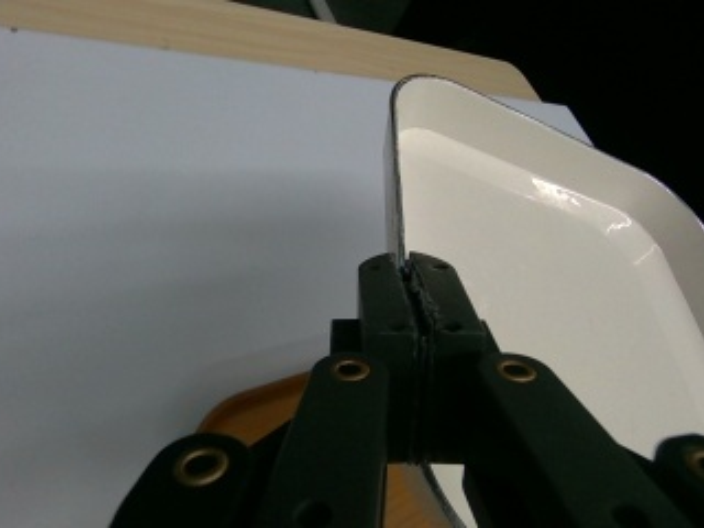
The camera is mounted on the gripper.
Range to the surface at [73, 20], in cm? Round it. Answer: 31 centimeters
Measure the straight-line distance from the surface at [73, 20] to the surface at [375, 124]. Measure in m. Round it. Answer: 0.22 meters
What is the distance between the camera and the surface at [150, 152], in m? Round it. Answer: 0.27 meters
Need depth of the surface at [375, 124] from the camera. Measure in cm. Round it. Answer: 39 centimeters
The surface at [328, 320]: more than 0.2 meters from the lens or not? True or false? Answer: True
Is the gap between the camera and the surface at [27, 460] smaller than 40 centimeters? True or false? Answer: True
